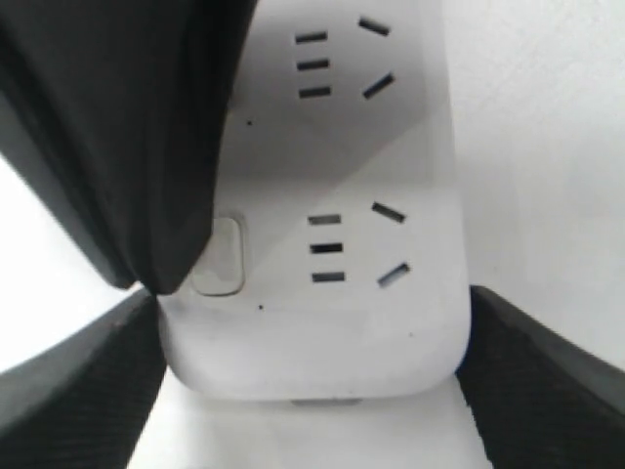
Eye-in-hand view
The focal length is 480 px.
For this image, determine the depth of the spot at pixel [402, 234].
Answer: 9.8 centimeters from the camera.
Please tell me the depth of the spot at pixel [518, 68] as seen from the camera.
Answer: Roughly 13.4 centimeters from the viewpoint.
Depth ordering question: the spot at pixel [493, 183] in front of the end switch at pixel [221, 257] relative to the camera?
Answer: No.
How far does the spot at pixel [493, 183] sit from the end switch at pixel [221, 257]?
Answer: 7.8 centimeters or so.
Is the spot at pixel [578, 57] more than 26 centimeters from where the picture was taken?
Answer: No.
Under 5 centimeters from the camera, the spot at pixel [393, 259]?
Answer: No.
